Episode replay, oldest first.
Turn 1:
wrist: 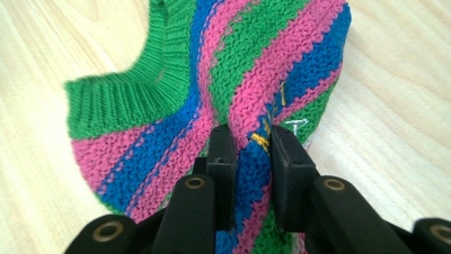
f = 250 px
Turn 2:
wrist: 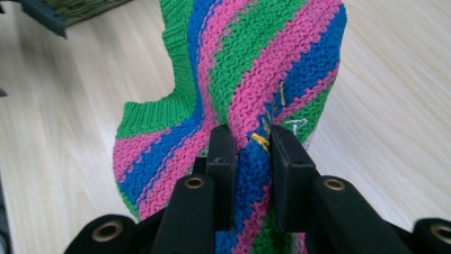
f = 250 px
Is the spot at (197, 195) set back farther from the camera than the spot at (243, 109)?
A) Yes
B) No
B)
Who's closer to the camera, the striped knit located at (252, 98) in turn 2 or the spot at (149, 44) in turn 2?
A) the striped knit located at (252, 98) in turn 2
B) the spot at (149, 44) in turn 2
A)
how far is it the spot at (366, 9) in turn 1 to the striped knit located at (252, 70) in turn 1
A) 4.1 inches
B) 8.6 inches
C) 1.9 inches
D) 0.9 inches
A)
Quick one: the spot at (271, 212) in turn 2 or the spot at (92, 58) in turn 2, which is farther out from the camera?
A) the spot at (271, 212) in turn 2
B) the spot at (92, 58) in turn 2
B)
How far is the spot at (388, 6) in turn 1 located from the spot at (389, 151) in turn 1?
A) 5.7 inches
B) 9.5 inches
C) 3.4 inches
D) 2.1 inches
C)
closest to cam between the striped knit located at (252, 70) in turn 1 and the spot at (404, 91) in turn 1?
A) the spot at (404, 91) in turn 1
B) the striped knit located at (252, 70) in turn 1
B)
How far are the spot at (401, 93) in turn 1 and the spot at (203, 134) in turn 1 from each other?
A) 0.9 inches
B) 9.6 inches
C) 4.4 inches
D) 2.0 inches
C)
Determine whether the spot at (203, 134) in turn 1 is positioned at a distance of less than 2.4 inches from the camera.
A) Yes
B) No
B)
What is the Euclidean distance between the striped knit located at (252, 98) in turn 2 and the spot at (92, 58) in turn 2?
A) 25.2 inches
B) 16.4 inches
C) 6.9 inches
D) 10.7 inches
D)
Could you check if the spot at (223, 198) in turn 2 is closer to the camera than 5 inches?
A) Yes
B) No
A)
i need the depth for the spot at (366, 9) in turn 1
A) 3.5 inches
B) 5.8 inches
B)
